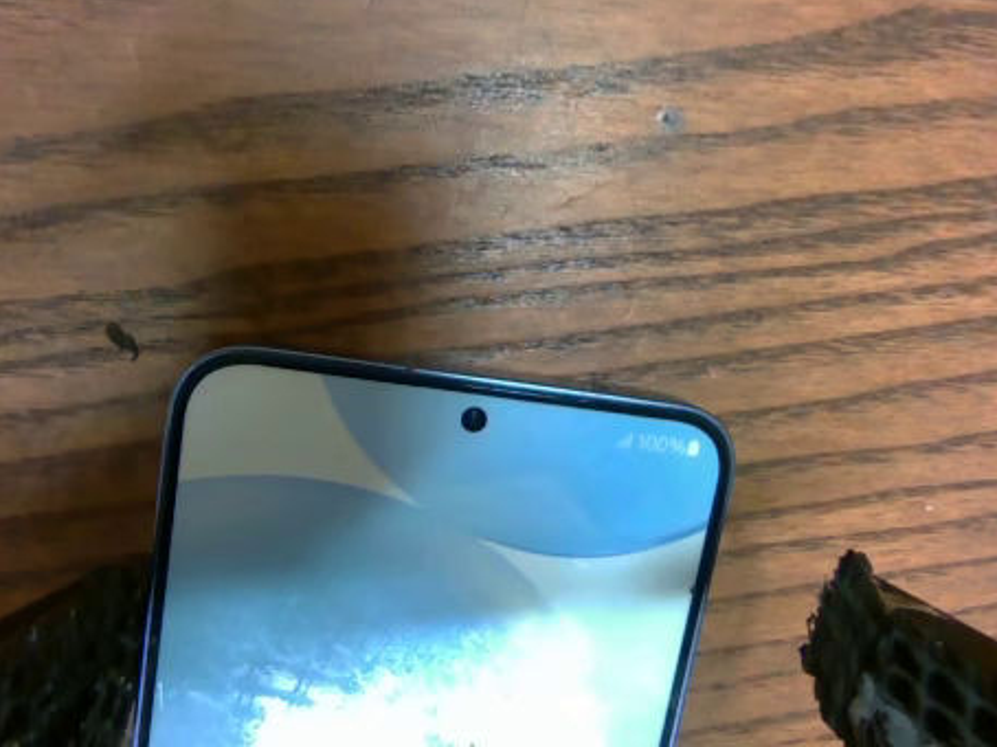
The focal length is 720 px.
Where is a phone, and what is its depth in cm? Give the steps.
Pixel: (438, 539)
Opposite edges: (156, 542), (702, 600)
Size in pixels = √((702 - 156)² + (600 - 542)²) = 549 px
True size ≈ 8.0 cm
Depth = focal length · true size / size in pixels = 720 · 8.0 / 549 = 10.5 cm
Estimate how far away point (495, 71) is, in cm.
9.5
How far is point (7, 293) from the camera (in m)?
0.088
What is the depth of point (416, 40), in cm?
9.2
